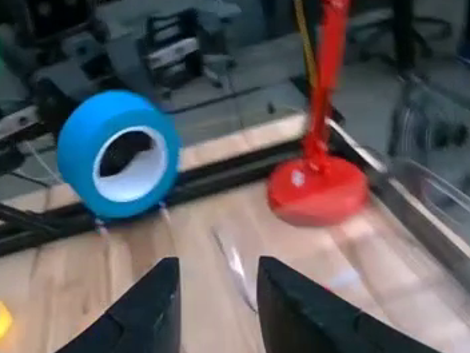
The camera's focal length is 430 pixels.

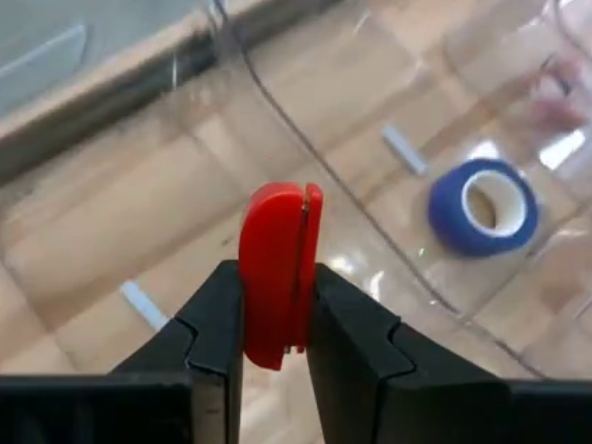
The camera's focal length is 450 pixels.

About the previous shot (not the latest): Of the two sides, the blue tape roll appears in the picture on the left.
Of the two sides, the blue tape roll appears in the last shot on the right.
